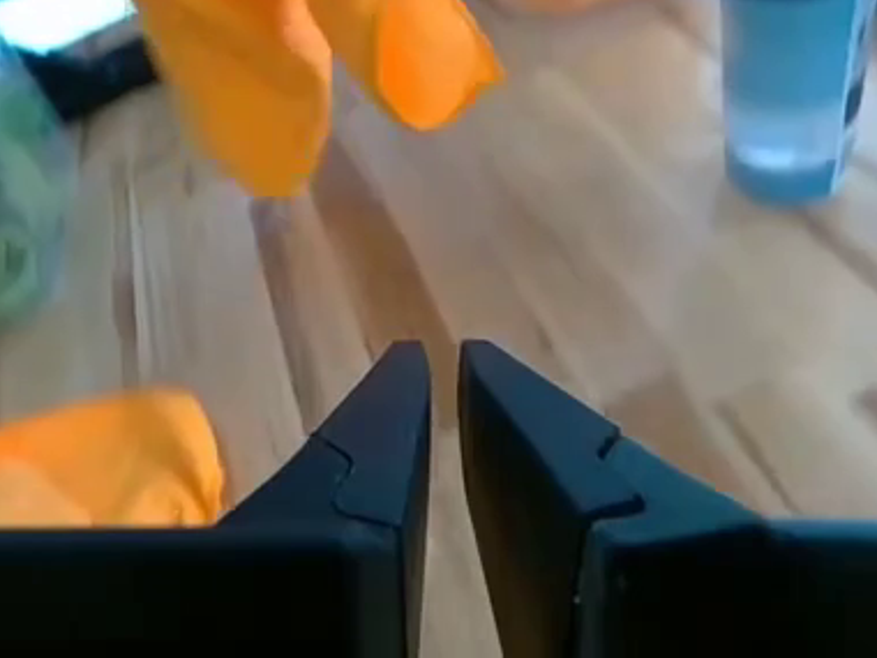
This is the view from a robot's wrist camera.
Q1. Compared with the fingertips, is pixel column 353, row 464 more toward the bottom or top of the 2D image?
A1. bottom

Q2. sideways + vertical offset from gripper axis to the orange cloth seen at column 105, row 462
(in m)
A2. 0.157 m left and 0.192 m down

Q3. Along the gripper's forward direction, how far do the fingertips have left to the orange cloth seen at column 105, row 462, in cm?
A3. 23.5 cm

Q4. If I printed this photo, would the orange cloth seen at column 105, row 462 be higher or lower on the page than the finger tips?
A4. lower

